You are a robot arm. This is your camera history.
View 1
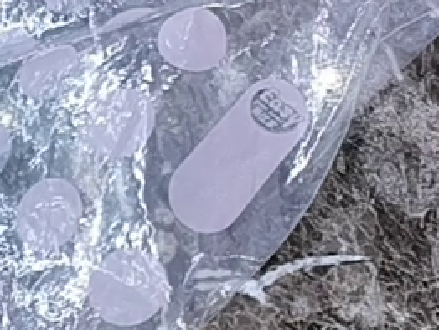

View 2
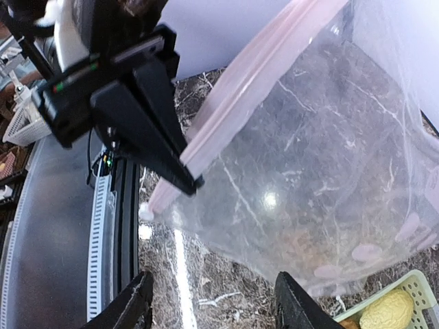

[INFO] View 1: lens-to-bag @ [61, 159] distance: 250 millimetres.
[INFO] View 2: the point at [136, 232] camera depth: 439 millimetres.
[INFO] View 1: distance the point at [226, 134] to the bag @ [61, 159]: 75 millimetres.
